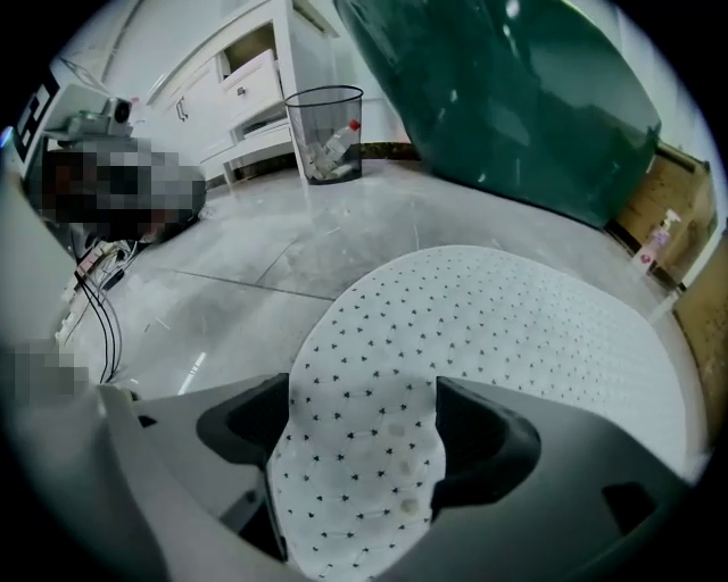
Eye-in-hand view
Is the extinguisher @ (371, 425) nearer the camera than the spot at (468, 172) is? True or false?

not visible

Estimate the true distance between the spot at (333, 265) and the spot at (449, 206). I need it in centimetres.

~27.8 cm

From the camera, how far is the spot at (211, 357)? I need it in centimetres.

~12.0 cm

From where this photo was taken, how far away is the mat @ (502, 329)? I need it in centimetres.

~12.3 cm

